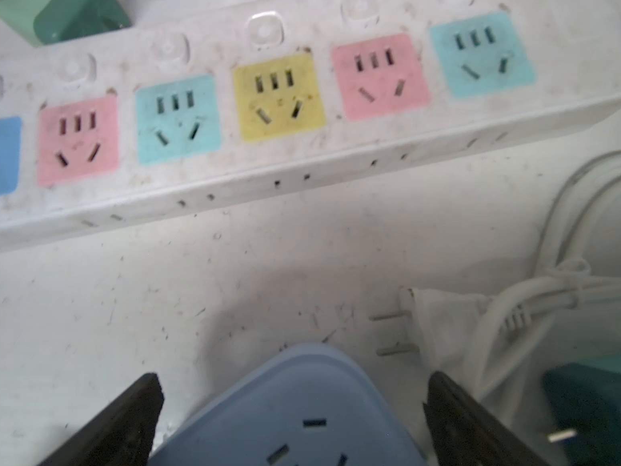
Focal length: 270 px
Question: Relative to the hand, does the green plug near (48,20) fall on the left or right?
[A] right
[B] left
Answer: [B]

Question: how much do we translate the arm in the plane at right angles to the fingers to target the power strip
[A] 0.007 m left; 0.084 m up
[B] 0.007 m left; 0.084 m down
Answer: [A]

Question: In gripper-forward terms, how far away is the green plug near (48,20) from the tips?
[A] 0.147 m
[B] 0.098 m
[C] 0.221 m
Answer: [B]

